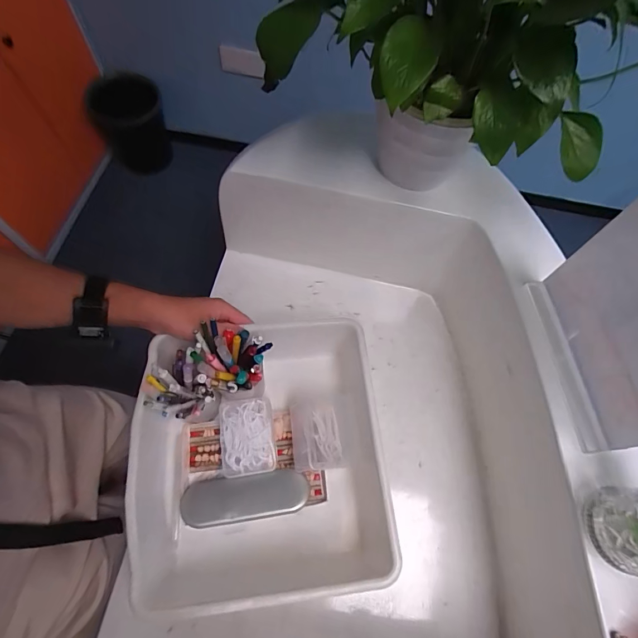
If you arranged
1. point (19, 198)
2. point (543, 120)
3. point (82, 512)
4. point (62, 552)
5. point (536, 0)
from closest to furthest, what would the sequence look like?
point (536, 0)
point (543, 120)
point (62, 552)
point (82, 512)
point (19, 198)

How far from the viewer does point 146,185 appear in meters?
1.92

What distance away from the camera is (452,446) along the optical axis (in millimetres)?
606

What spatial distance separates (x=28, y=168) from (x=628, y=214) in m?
2.03

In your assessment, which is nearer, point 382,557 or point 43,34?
point 382,557

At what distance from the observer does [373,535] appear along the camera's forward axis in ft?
1.73

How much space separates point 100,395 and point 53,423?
0.15 m

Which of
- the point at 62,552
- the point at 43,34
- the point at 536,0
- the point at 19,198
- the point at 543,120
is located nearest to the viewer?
the point at 536,0

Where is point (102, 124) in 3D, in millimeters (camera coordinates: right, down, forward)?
(-998, -897, 1751)

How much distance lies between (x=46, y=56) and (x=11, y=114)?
1.094 ft

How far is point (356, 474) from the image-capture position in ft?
1.83

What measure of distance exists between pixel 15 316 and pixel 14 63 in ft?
4.42

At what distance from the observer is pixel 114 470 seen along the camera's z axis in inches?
30.04

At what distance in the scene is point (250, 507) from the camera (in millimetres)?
512

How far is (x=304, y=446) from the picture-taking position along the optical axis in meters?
0.55

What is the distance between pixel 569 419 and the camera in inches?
17.20

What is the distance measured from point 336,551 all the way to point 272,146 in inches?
23.61

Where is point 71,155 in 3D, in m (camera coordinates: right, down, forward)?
(-0.996, -0.658, 1.523)

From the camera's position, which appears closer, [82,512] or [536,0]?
[536,0]

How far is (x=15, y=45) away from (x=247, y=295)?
1266 mm

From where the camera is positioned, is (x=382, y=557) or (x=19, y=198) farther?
(x=19, y=198)

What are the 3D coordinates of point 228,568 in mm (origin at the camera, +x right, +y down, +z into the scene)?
(-120, 331, 503)

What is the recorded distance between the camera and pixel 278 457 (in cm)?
56.9
